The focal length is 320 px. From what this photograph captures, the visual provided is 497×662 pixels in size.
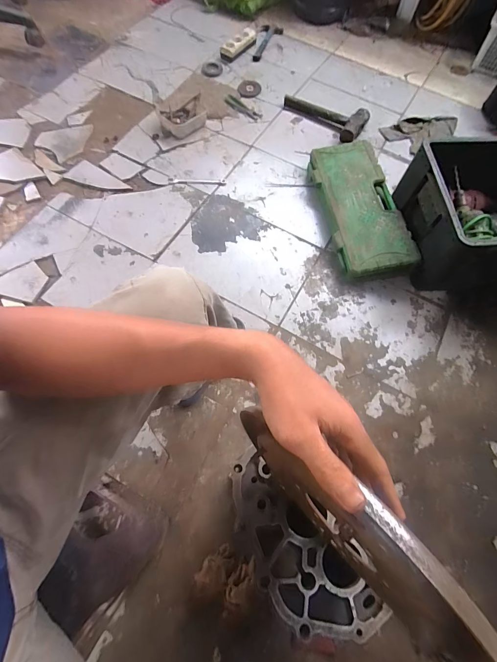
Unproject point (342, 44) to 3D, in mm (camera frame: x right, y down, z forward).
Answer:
(410, -1253, 1403)

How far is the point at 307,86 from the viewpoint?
1.255 m

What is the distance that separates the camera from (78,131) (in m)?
1.128

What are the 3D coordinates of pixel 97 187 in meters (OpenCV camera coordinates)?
(-0.486, -0.460, 1.030)

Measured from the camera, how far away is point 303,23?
1.430 meters

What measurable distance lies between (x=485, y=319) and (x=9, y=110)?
5.692 ft

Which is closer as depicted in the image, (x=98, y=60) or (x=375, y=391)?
(x=375, y=391)

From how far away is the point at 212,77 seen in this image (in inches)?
51.19

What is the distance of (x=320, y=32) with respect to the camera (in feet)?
4.647

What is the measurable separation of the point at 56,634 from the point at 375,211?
1.074 meters

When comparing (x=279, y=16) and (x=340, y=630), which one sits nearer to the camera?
(x=340, y=630)

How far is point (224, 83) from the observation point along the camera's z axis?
1.296 meters

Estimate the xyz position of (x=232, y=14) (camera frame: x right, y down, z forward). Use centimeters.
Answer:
(-7.4, -142.8, 144.8)

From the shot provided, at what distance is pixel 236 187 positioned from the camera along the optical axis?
105.2cm

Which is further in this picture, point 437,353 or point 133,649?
point 437,353

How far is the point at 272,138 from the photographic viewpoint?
1.168 metres

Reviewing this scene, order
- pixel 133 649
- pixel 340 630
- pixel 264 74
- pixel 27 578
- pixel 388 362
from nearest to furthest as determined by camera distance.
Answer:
pixel 27 578, pixel 340 630, pixel 133 649, pixel 388 362, pixel 264 74

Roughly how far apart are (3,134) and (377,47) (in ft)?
5.095

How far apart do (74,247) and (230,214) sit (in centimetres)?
47.5

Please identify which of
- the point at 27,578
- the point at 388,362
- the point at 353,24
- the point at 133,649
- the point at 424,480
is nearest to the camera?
the point at 27,578

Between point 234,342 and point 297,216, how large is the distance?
87.1cm

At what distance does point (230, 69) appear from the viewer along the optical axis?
4.291ft

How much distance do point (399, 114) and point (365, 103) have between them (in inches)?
5.35
